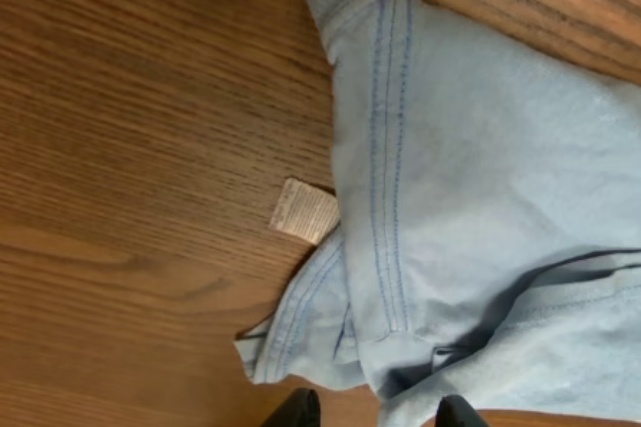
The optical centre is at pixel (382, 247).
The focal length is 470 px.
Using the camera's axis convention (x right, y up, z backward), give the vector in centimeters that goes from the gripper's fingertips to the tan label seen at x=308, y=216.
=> (-3.0, 4.7, -10.1)
